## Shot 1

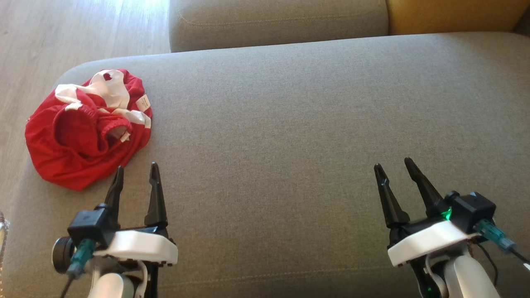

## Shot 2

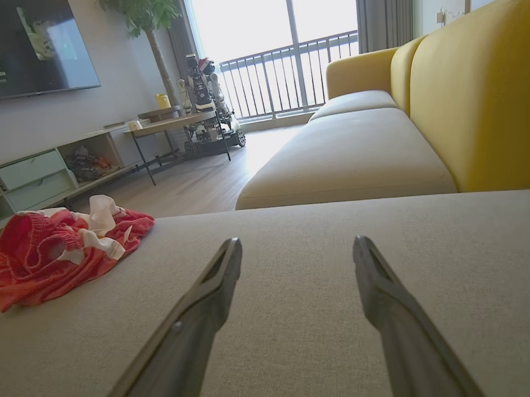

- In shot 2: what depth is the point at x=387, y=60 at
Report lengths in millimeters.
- ~2523 millimeters
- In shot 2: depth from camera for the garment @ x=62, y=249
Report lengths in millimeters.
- ~425 millimeters
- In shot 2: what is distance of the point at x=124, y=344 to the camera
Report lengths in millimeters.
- ~295 millimeters
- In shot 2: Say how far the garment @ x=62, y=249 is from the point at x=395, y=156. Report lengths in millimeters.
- ~743 millimeters
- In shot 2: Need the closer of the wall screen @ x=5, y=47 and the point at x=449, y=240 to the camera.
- The point at x=449, y=240
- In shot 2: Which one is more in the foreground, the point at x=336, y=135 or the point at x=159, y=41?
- The point at x=336, y=135
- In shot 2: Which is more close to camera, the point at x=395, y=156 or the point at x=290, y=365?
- The point at x=290, y=365
